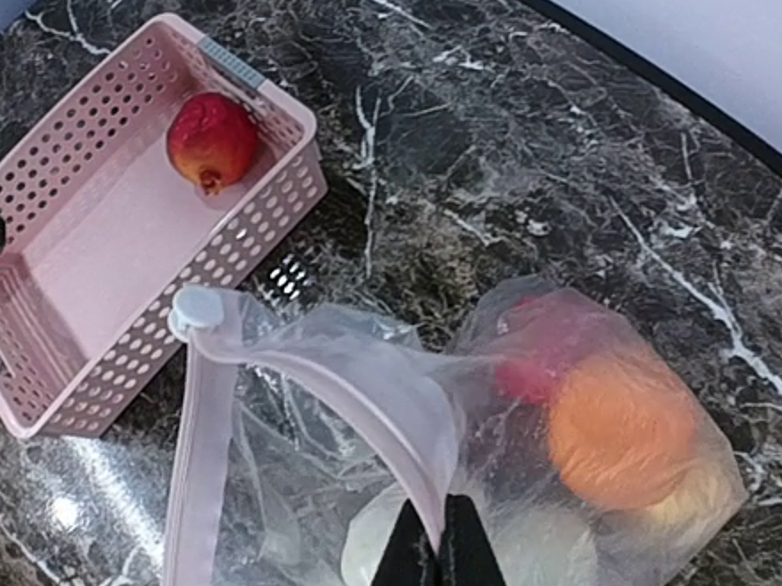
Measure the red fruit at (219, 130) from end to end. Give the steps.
Physical size: about 6.8 cm
Edges: (185, 178), (239, 105)
Size in pixels = sqrt((239 - 185)^2 + (178 - 105)^2) = 91 px
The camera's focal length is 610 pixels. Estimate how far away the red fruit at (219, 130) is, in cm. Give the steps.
Distance from the camera = focal length * physical size / size in pixels = 610 * 6.8 / 91 = 45.6 cm
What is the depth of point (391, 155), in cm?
47.2
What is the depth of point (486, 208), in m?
0.45
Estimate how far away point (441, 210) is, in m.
0.45
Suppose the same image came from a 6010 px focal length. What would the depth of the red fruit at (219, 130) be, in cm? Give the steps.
Distance from the camera = focal length * physical size / size in pixels = 6010 * 6.8 / 91 = 449.1 cm
